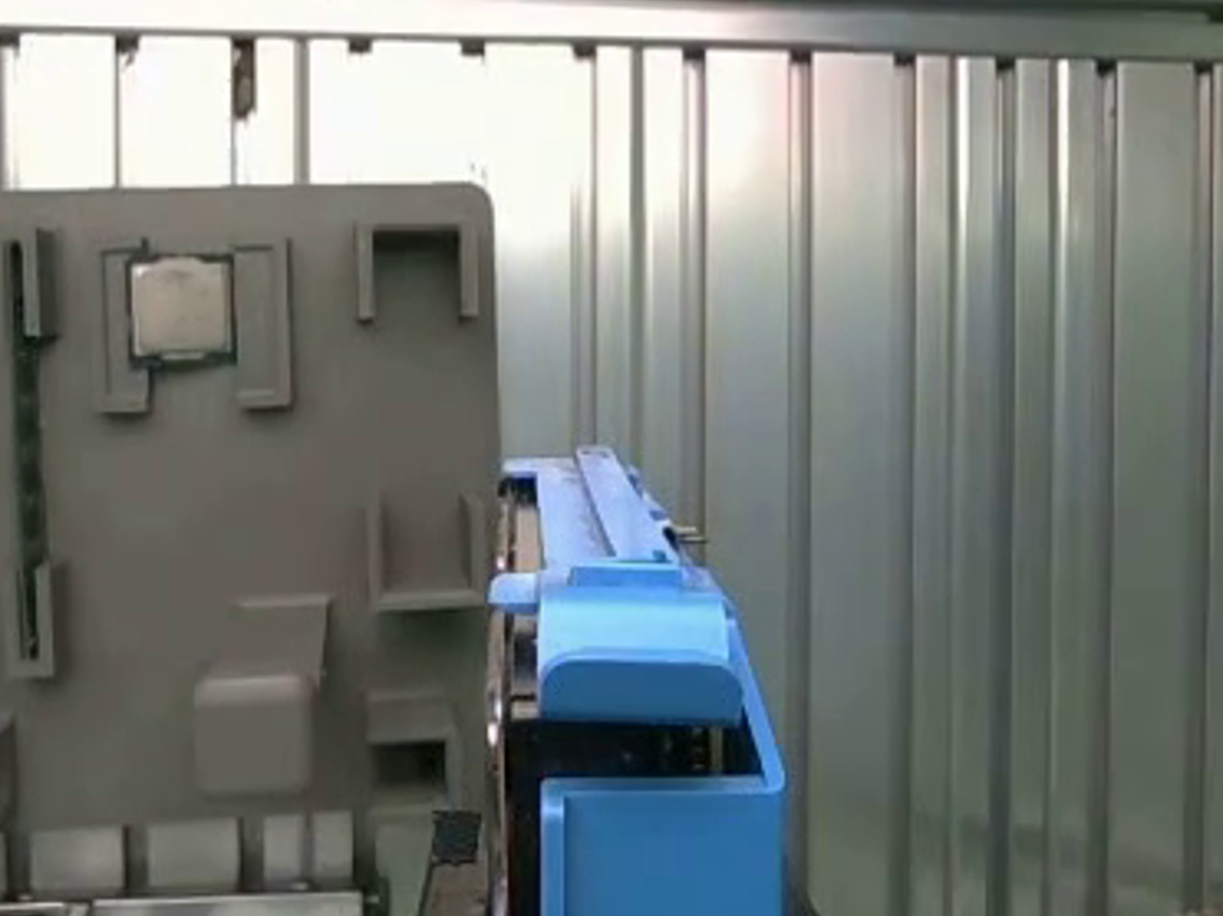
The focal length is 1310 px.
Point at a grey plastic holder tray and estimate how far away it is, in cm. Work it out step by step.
Pixel: (189, 423)
Endpoints: (184, 193), (196, 819)
Size in the image = √((196 − 184)² + (819 − 193)²) = 626 px
Actual size ≈ 21.6 cm
Depth = focal length × actual size / size in the image = 1310 × 21.6 / 626 = 45.2 cm
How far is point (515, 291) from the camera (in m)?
0.467
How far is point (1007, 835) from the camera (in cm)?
49.2
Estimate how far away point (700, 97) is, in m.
0.473
